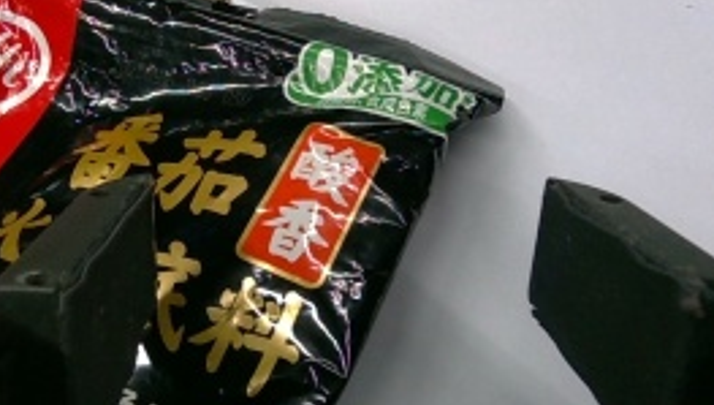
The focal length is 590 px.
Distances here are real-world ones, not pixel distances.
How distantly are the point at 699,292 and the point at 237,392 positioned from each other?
0.226ft

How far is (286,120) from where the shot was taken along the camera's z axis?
0.403ft

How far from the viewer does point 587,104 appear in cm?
16.0

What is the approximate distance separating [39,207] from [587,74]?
14.3 cm

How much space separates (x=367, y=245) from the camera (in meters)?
0.11

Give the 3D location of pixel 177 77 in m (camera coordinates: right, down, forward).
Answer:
(-0.042, -0.029, 0.134)

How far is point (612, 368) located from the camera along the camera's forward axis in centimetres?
8.0

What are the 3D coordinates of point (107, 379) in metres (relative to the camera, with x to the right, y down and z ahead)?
(-0.030, 0.021, 0.069)

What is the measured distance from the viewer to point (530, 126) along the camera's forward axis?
0.16 meters

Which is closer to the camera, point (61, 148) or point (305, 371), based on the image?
point (305, 371)

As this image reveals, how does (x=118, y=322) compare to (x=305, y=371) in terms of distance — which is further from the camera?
(x=305, y=371)

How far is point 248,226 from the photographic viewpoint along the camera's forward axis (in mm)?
111

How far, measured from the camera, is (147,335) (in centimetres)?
10.2

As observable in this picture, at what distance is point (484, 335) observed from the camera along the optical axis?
0.423ft

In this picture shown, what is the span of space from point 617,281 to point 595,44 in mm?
113

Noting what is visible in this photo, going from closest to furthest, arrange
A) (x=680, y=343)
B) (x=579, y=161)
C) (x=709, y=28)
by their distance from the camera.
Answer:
(x=680, y=343), (x=579, y=161), (x=709, y=28)

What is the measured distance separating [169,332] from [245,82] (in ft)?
0.19

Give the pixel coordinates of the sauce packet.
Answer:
(161, 180)
